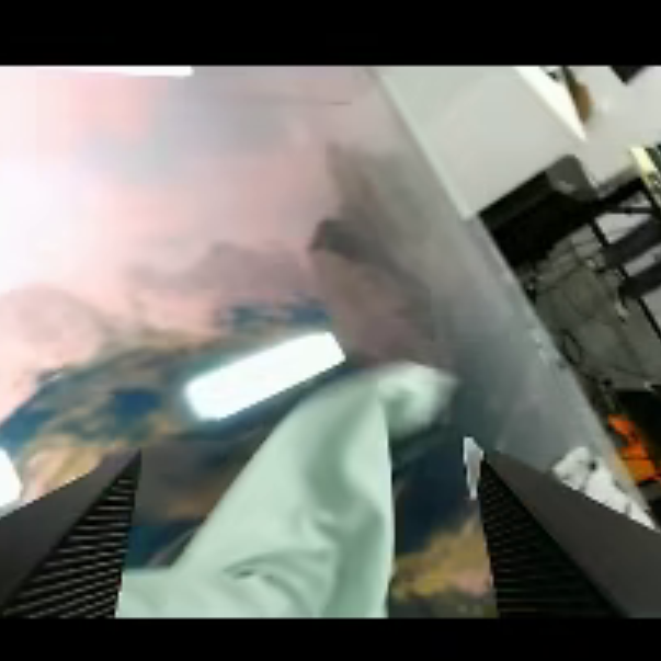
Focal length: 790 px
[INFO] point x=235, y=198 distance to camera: 0.755 metres
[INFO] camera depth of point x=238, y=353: 0.661 metres
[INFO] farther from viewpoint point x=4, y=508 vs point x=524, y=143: Point x=524, y=143
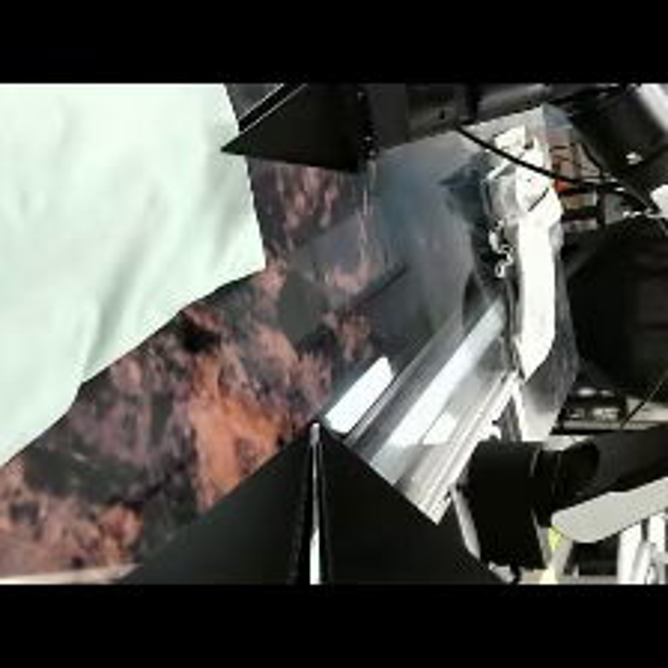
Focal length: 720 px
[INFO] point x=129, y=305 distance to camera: 0.401 metres
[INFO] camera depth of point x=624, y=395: 1.736 metres
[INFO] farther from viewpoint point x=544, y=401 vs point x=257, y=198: Point x=544, y=401
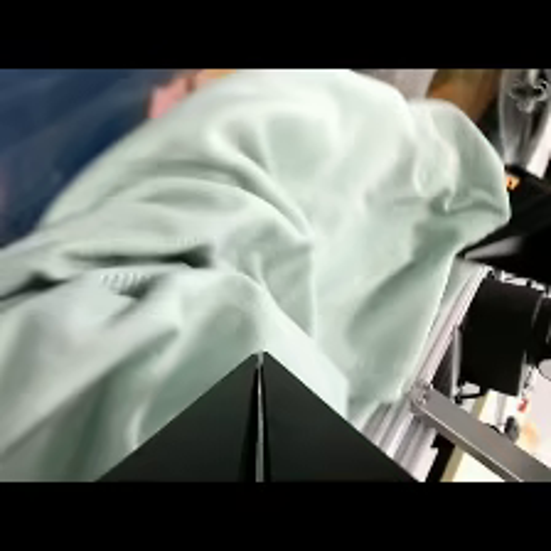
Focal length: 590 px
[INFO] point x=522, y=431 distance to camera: 1.802 metres
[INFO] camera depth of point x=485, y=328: 0.684 metres
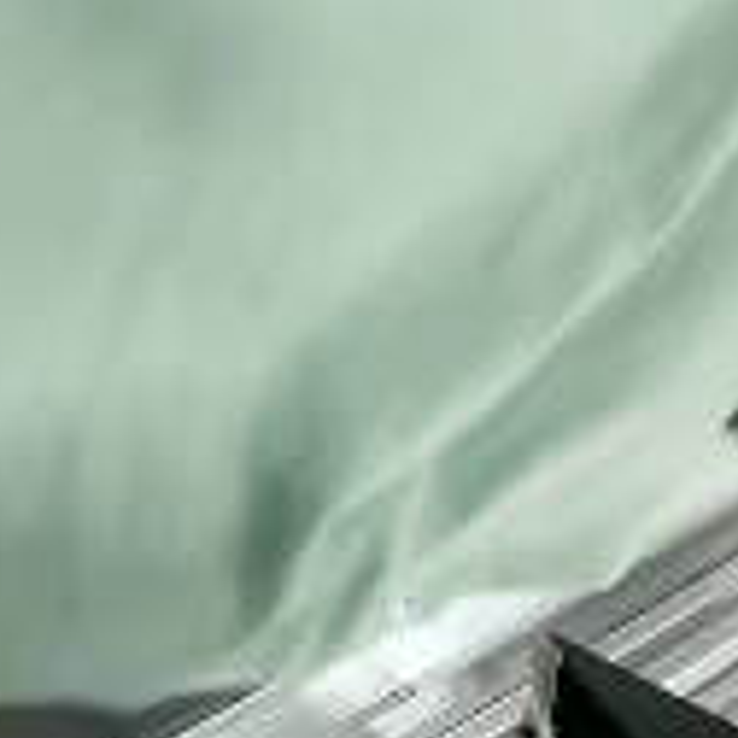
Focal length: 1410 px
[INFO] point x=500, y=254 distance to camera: 0.189 metres
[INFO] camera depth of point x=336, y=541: 0.221 metres
